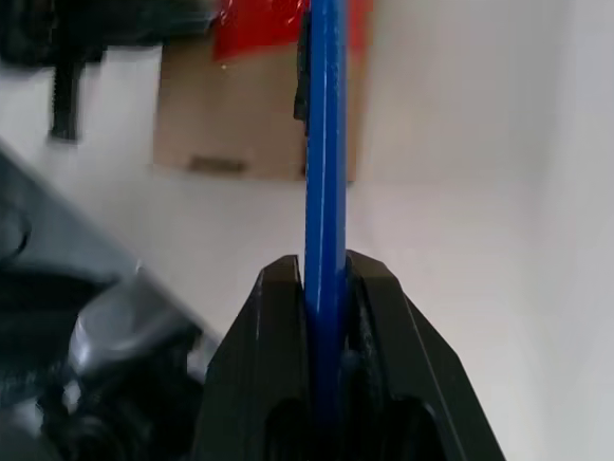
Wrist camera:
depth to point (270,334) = 6.4 cm
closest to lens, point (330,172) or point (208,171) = point (330,172)
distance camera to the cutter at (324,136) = 7.6 cm
